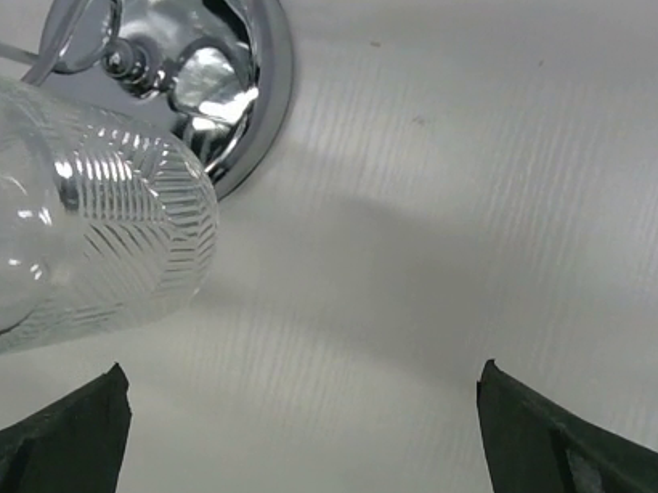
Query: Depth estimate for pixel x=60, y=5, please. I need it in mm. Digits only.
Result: 353
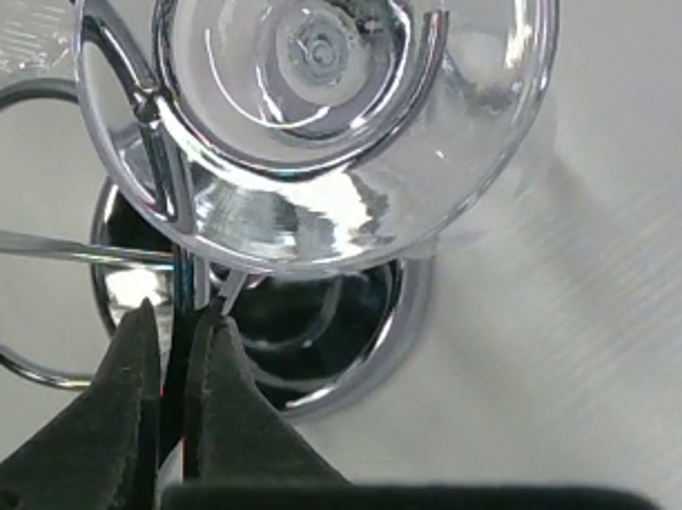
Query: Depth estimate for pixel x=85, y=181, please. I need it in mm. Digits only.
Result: 400
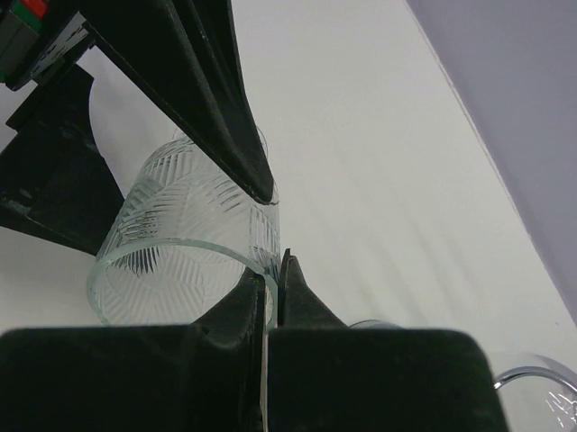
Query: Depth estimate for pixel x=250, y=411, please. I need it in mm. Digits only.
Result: 66
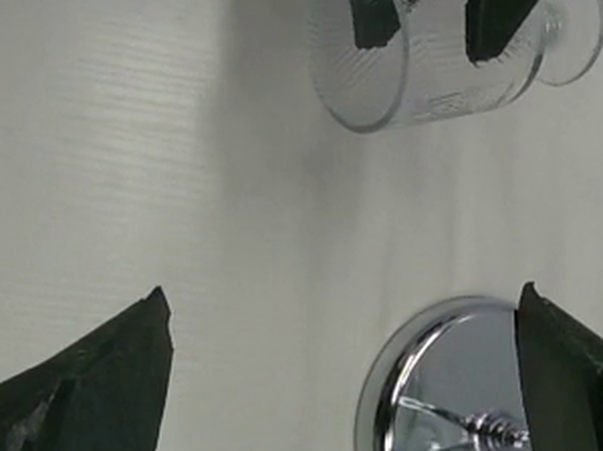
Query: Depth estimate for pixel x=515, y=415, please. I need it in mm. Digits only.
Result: 426
